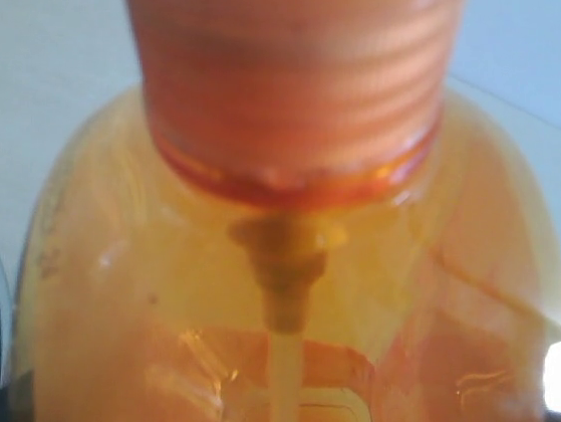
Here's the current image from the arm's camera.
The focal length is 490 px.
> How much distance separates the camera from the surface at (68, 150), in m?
0.311 meters
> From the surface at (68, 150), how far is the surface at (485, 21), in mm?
392 millimeters
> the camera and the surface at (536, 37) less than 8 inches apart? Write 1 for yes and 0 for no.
0
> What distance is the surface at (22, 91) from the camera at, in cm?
31.1 centimeters
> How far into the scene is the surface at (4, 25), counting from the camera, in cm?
33.3 centimeters
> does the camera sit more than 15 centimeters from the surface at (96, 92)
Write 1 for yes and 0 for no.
1
